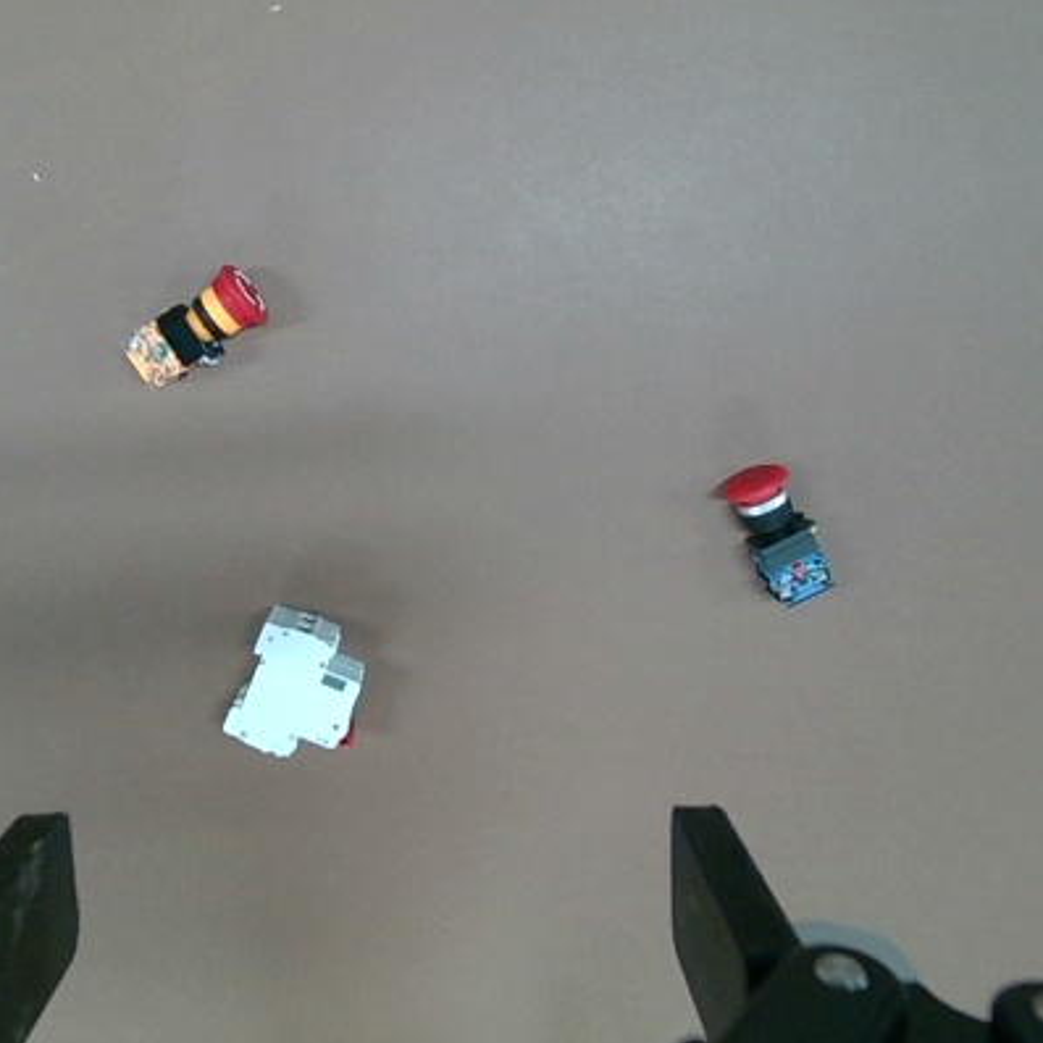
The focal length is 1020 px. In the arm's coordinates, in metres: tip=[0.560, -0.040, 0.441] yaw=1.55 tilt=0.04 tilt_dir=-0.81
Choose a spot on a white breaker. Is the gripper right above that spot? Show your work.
White breaker: pixel (300, 684)
Spot straight below the gripper: (433, 453)
Offset right in the picture ≈ -0.077 m
Offset up in the picture ≈ -0.131 m
Picture right, in the arm's axes = (cos(yaw), sin(yaw)) = (cos(1.55), sin(1.55)) = (0.021, 1.000)
Picture up, in the arm's axes = (-sin(yaw), cos(yaw)) = (-1.000, 0.021)
Move = offset right × picture right + offset up × picture up = -0.077 × (0.021, 1.000) + (-0.131) × (-1.000, 0.021) = (0.129, -0.080) m
Target = tip + move = (0.560, -0.040) + (0.129, -0.080) = (0.689, -0.120) m
Length of the move = √(0.129² + (-0.080)²) = 0.152 m
Lined up (within 0.02 m)? 0.152 ≥ 0.02, so no
